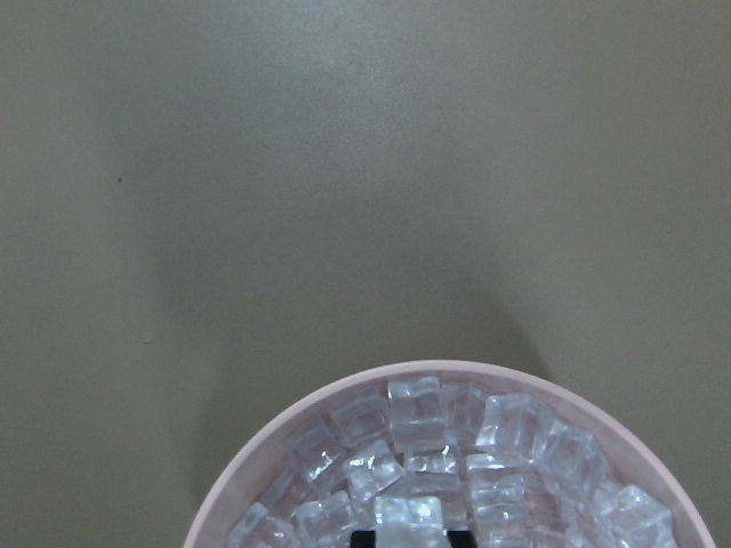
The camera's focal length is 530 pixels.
0.33 in wide hole, the ice @ (417, 419) pass or not
No

Where along the depth axis is the ice @ (417, 419), counting from the camera? A rough figure will do.
Around 9 in.

